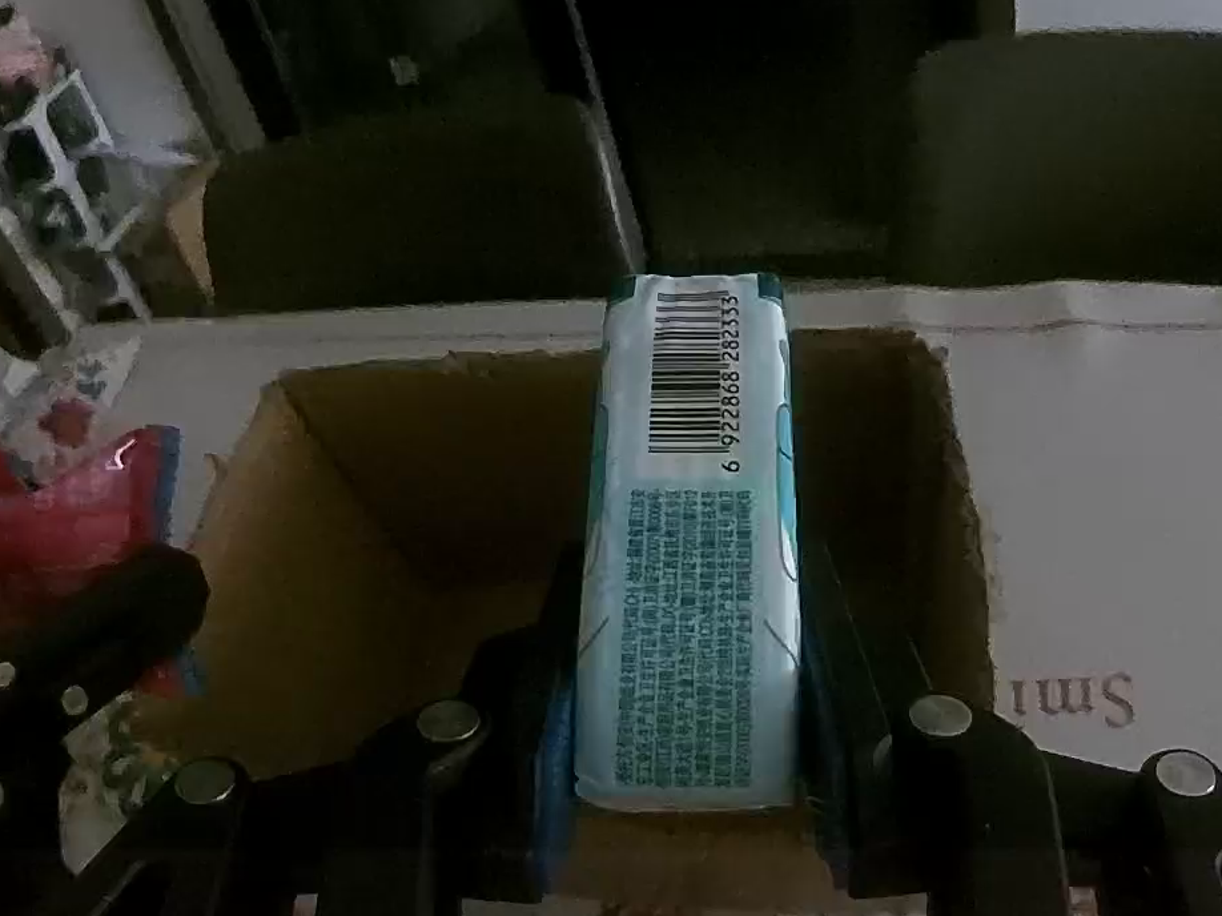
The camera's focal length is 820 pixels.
**Question:** Horizontal position check: is the pale blue tissue pack seen at (696, 539) right or left of the red pack seen at (51, 499) in the image? Format: JSON
**Answer:** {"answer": "right"}

**Question:** Looking at the gripper camera image, is the pale blue tissue pack seen at (696, 539) wider than 6cm? Format: JSON
**Answer:** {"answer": false}

